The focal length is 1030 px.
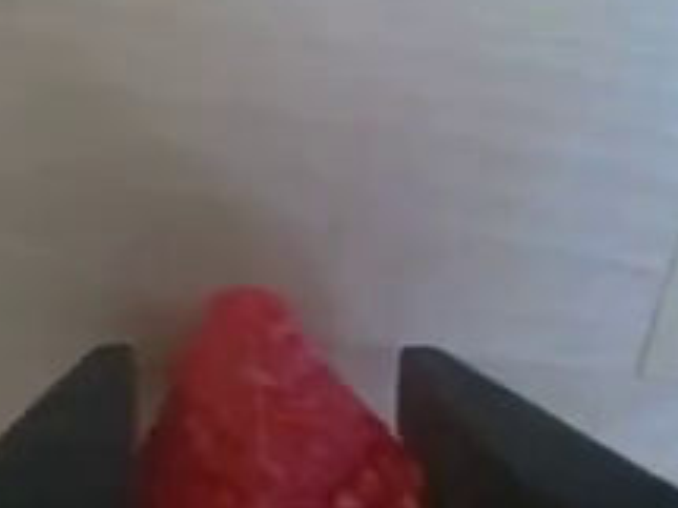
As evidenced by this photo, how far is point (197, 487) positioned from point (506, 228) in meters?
0.04

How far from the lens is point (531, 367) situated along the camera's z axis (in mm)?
117

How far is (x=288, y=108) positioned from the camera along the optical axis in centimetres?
10.2

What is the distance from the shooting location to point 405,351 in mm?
107

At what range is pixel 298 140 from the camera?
104 millimetres

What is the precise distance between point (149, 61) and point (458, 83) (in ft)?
0.10

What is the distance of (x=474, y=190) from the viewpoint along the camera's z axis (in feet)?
0.36

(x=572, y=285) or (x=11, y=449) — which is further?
(x=572, y=285)

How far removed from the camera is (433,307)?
11.2 cm

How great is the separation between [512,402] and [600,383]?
2.8 cm

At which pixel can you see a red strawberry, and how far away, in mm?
(269, 490), 89 mm

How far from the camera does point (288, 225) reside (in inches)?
4.18

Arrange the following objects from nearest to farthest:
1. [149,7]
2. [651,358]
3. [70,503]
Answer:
[70,503]
[149,7]
[651,358]

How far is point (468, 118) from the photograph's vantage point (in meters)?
0.11

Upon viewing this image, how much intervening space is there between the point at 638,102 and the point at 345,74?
30 millimetres

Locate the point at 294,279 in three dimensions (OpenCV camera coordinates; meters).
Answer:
(-0.005, 0.003, 0.108)

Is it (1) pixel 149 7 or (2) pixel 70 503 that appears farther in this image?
(1) pixel 149 7

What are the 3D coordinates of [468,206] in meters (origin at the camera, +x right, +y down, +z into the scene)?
(0.013, -0.005, 0.109)
